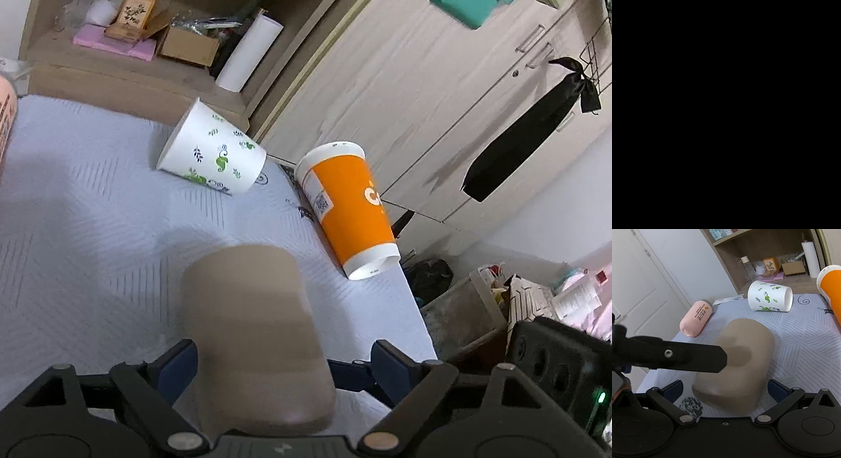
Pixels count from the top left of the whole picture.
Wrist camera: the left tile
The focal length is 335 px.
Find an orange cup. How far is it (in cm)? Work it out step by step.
Pixel: (348, 210)
Endpoints: (319, 225), (378, 194)
Size in pixels = sqrt((378 - 319)^2 + (225 - 194)^2) = 67 px
Real size: about 7.1 cm
Distance from the camera = focal length * real size / size in pixels = 335 * 7.1 / 67 = 35.5 cm
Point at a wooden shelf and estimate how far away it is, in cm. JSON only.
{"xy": [135, 71], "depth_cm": 49.9}
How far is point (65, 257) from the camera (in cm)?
18.7
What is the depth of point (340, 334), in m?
0.294
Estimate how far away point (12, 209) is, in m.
0.175
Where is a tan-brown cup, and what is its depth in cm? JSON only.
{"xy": [252, 335], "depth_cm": 14.3}
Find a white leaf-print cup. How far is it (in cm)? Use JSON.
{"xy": [212, 150], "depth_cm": 25.7}
